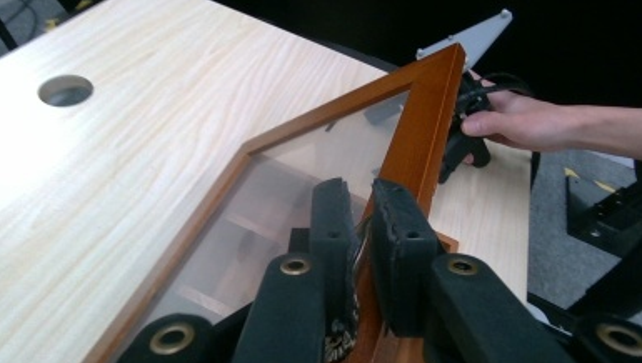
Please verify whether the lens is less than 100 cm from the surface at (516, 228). yes
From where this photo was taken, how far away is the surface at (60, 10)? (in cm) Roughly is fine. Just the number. 160
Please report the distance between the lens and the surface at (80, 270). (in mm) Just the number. 285
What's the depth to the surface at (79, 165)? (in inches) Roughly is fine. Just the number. 13
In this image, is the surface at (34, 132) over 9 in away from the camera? yes
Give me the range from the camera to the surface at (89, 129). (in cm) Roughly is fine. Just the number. 36
